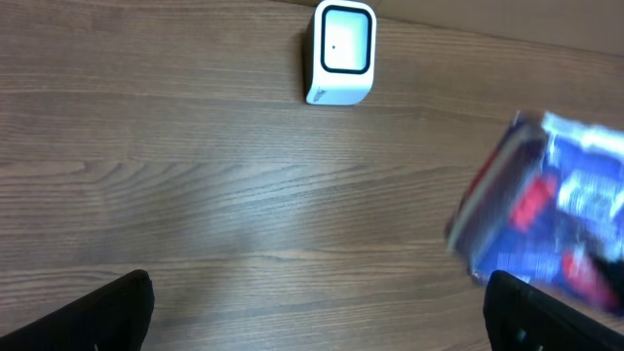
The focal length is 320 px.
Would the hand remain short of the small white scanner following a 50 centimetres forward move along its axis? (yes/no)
no
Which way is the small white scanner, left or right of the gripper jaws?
right
